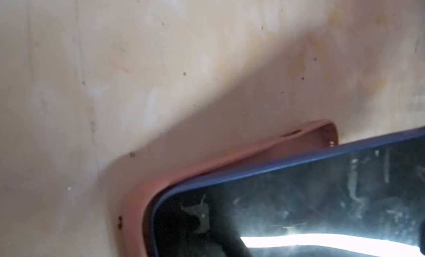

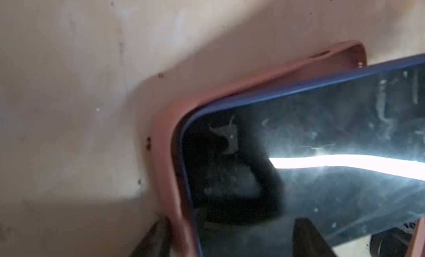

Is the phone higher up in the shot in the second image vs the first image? yes
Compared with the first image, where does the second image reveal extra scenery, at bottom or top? bottom
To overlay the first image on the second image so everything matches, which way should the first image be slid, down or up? up
